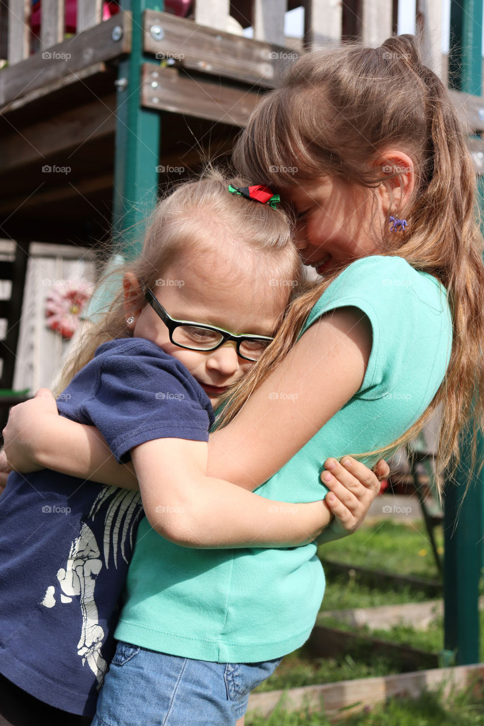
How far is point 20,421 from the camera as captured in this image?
52.7 inches

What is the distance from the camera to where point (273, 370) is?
1.30 meters

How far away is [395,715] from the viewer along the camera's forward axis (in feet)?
9.11

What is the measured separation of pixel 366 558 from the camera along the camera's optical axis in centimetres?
579

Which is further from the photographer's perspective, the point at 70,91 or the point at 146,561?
the point at 70,91

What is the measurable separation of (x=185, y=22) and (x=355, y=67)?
1381 millimetres

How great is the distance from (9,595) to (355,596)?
12.2 ft

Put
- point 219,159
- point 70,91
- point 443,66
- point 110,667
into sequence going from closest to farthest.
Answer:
point 110,667
point 443,66
point 70,91
point 219,159

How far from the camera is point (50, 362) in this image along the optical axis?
6020mm

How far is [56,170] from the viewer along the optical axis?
3658mm

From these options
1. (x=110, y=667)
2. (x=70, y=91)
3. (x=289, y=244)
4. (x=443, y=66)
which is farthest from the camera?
(x=70, y=91)

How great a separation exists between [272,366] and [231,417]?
0.12m

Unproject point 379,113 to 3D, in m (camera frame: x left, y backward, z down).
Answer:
(-0.29, -1.46, -0.52)

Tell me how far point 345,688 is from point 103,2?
367 cm

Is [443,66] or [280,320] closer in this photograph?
[280,320]

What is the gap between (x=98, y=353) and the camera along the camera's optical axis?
1405 millimetres

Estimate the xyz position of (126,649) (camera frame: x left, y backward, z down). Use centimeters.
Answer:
(20, -121, 49)

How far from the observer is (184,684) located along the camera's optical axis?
1.17 m

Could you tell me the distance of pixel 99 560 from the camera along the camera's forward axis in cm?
125

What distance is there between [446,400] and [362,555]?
4723mm

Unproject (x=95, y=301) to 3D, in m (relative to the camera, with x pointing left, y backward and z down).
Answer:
(0.39, -1.85, -0.16)

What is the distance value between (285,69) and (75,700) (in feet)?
4.81

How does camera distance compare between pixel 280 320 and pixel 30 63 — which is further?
pixel 30 63
